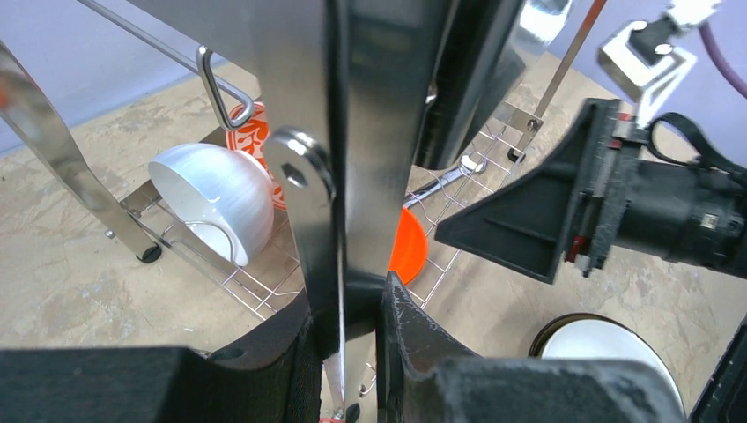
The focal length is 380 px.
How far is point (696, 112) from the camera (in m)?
0.56
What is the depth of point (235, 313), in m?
0.38
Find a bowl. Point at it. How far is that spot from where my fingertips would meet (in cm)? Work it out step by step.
Where the fingertips would meet: at (359, 279), depth: about 14.8 cm
Bowl: at (210, 181), depth: about 28.8 cm
Forward = object depth - fingertip depth = 28.8 - 14.8 = 14.0 cm
Right of the fingertips: about -12.1 cm
Down from the fingertips: about -5.1 cm
Straight-line distance = sqrt(forward^2 + right^2 + down^2) = sqrt(14.0^2 + (-12.1)^2 + (-5.1)^2) = 19.2 cm
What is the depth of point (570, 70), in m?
0.63
